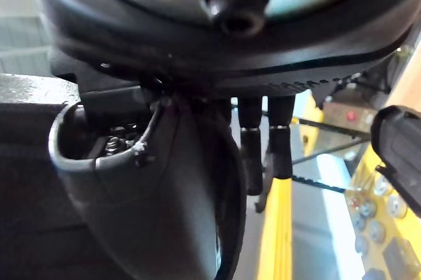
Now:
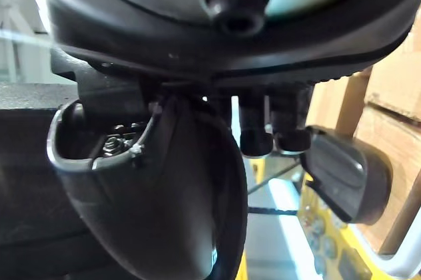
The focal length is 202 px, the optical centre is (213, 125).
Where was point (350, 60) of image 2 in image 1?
on the gripper
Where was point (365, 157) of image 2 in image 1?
out of view
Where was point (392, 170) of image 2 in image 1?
out of view
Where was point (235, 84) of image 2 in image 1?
on the gripper
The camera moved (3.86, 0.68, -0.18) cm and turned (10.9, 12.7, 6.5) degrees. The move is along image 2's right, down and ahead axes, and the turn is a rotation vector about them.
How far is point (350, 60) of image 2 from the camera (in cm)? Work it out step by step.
Same point in image 1: it moves with the camera, so can't triangulate
Estimated depth ≈ 6.4 cm
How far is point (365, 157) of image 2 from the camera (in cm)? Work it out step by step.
Same point in image 1: out of view, so can't triangulate
Estimated depth ≈ 33.4 cm
